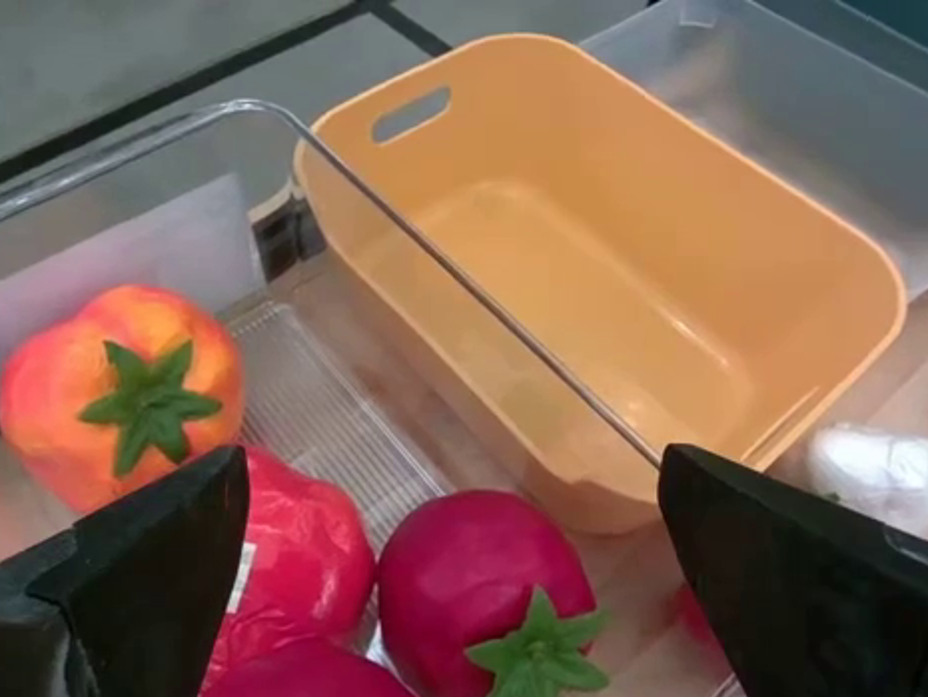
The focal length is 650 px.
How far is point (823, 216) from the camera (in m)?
0.237
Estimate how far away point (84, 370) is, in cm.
20.2
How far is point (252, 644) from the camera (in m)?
0.175
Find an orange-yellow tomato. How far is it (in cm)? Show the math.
Pixel: (120, 382)
Edges: (11, 444), (227, 336)
Size in pixels = √((227 − 11)² + (444 − 336)²) = 241 px
True size ≈ 7.7 cm
Distance = focal length × true size ÷ size in pixels = 650 × 7.7 ÷ 241 = 20.8 cm
